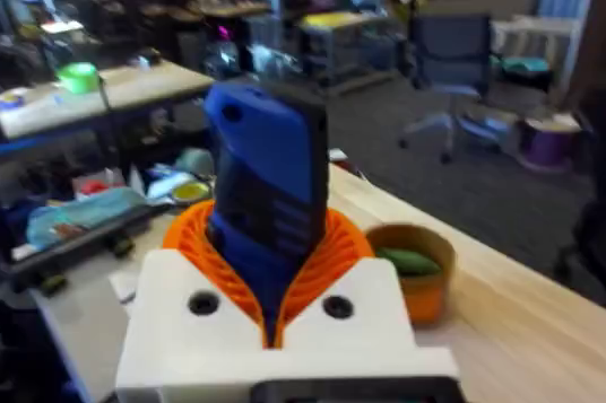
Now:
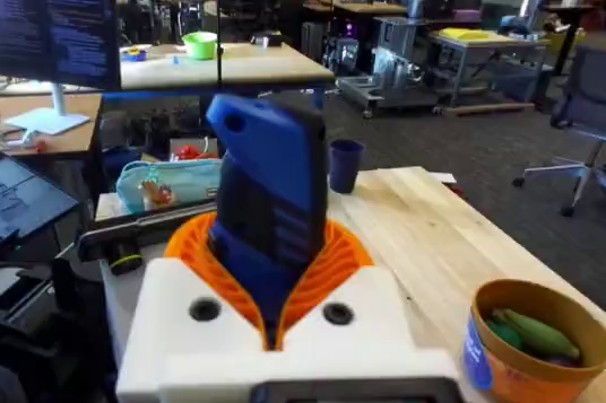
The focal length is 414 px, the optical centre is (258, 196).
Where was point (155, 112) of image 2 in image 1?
[51, 155]
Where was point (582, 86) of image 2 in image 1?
[428, 48]
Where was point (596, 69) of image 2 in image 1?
[434, 34]
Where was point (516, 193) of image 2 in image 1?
[402, 153]
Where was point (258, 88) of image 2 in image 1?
[150, 109]
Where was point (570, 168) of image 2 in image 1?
[438, 121]
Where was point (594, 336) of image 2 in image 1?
[444, 251]
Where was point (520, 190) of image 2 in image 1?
[405, 149]
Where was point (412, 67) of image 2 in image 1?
[289, 58]
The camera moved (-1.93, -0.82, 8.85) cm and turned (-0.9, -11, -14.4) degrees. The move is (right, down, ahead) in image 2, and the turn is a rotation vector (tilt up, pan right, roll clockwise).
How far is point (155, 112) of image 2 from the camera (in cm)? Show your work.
Match in image 1: (51, 155)
Lens distortion: small
Without the rotation = (51, 155) rotated by (0.9, 11, 14.4) degrees = (157, 114)
Parallax in x = 157 − 155 = 2 px, too small to triangulate
Depth by eye ≈ 315.6 cm
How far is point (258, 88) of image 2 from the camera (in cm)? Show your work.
Match in image 1: (150, 109)
Lens distortion: small
Without the rotation = (150, 109) rotated by (0.9, 11, 14.4) degrees = (256, 91)
Parallax in y = 91 − 88 = 3 px, too small to triangulate
Depth by eye ≈ 239.7 cm
